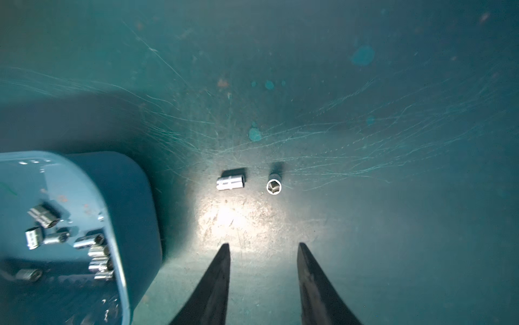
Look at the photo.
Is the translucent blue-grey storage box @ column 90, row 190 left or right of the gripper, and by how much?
Left 12.3 cm.

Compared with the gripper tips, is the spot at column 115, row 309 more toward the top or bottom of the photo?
Bottom.

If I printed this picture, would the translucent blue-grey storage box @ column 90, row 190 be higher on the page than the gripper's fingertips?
Yes.

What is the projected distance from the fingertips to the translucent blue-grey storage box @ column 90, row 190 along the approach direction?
4.2 cm.

